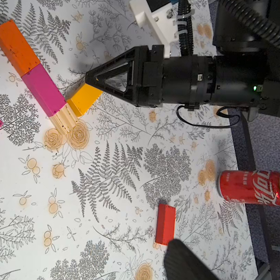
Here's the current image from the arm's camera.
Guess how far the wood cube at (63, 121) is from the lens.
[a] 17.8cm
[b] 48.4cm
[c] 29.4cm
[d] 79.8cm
[c]
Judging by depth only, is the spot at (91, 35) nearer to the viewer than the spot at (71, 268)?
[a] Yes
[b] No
[b]
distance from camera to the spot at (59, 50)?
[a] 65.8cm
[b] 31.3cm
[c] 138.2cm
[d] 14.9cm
[b]
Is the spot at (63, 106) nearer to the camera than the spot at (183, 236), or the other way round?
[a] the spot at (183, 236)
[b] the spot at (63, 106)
[b]
